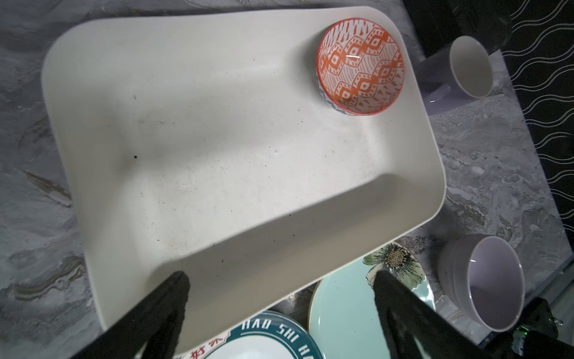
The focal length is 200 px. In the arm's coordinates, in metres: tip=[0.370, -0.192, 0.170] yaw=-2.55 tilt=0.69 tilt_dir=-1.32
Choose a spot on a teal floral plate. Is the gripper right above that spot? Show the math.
Teal floral plate: pixel (345, 331)
Where the gripper would land: (245, 237)
Error right in the picture ≈ 0.137 m
Error up in the picture ≈ -0.119 m
Picture right, in the arm's axes = (cos(yaw), sin(yaw)) = (cos(-2.55), sin(-2.55)) = (-0.830, -0.558)
Picture up, in the arm's axes = (-sin(yaw), cos(yaw)) = (0.558, -0.830)
Move = error right × picture right + error up × picture up = 0.137 × (-0.830, -0.558) + (-0.119) × (0.558, -0.830) = (-0.180, 0.022) m
New position = tip + move = (0.370, -0.192) + (-0.180, 0.022) = (0.190, -0.170) m
Distance to move = √((-0.180)² + 0.022²) = 0.181 m
Lined up (within 0.02 m)? 0.181 ≥ 0.02, so no
